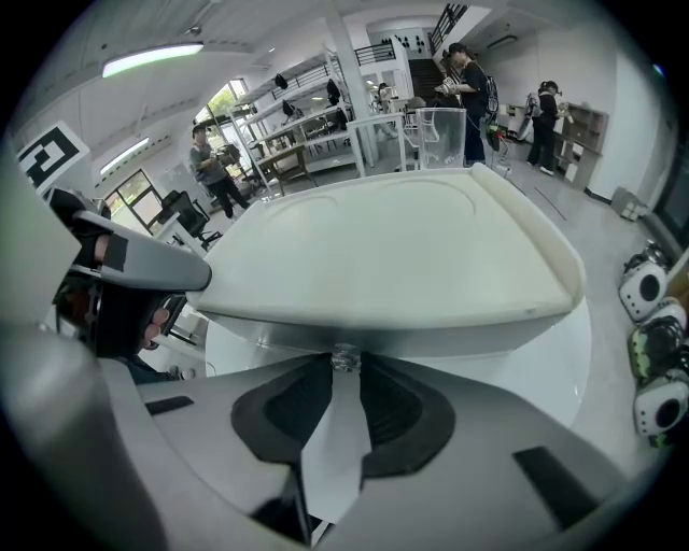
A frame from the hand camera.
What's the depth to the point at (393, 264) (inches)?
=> Close to 2.9 inches.
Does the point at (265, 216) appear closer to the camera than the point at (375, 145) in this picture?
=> yes
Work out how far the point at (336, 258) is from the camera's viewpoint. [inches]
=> Around 3.4 inches.
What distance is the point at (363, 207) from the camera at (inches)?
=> About 4.4 inches.
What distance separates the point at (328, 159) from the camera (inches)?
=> It's roughly 102.5 inches from the lens.
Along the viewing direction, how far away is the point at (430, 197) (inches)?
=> Roughly 4.0 inches.
